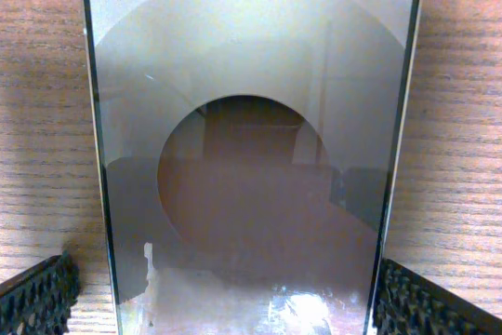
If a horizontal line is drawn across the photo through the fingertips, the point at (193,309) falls below it.
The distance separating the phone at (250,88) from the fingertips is 57 mm.
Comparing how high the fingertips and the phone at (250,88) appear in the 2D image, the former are lower.
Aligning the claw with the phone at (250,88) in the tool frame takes 7 mm right and 56 mm up.
